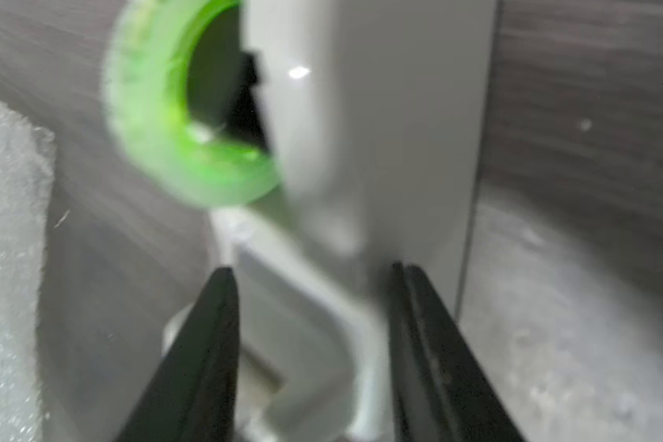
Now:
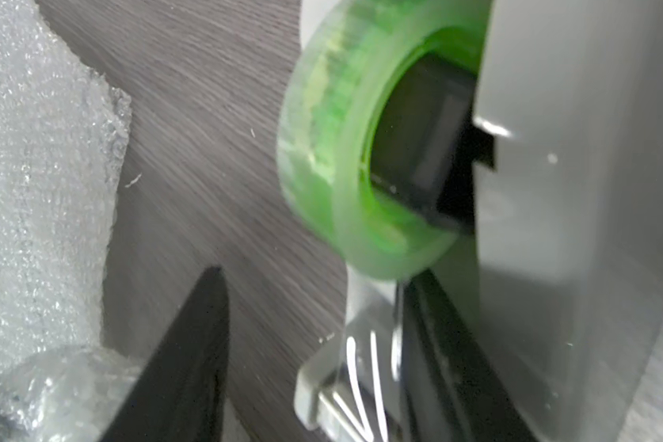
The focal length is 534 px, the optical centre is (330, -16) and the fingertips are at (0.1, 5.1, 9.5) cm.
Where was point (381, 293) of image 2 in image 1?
[235, 233]
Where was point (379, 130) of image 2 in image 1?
[190, 78]
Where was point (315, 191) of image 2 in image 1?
[135, 136]
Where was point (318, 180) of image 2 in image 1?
[135, 127]
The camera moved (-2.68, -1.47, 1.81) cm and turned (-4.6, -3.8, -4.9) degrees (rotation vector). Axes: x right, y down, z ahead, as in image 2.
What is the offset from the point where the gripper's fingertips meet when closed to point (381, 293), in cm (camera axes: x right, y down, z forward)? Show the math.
Same point in image 1: (235, 233)
Lens distortion: small
Without the rotation = (235, 233) rotated by (4.6, 3.8, 4.9) degrees = (255, 173)
Shift in x = 255 - 381 = -126 px
Pixels from centre = 255 - 330 = -75 px
Depth = (focal length × move right - pixels from centre × move ahead) / shift = (534 × (-2.68) - (-75) × 1.81) / (-126) = (-1431.12 - (-135.75)) / (-126) = -1295.37 / (-126) = 10.3 cm
Right of the camera ≈ 1.0 cm
Down from the camera ≈ 5.6 cm
Offset = (right, down, depth) - fingertips = (1.0, 5.6, 10.3) - (0.1, 5.1, 9.5) = (0.9, 0.5, 0.8) cm
Between the fingers? yes
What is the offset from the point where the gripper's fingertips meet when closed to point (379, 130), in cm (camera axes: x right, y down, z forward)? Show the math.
Same point in image 1: (190, 78)
Lens distortion: small
Without the rotation = (190, 78) rotated by (4.6, 3.8, 4.9) degrees = (223, 23)
Shift in x = 223 - 379 = -156 px
Pixels from centre = 223 - 330 = -107 px
Depth = (focal length × move right - pixels from centre × move ahead) / shift = (534 × (-2.68) - (-107) × 1.81) / (-156) = (-1431.12 - (-193.67)) / (-156) = -1237.45 / (-156) = 7.9 cm
Right of the camera ≈ 0.7 cm
Down from the camera ≈ 2.0 cm
Offset = (right, down, depth) - fingertips = (0.7, 2.0, 7.9) - (0.1, 5.1, 9.5) = (0.6, -3.1, -1.6) cm
Between the fingers? no
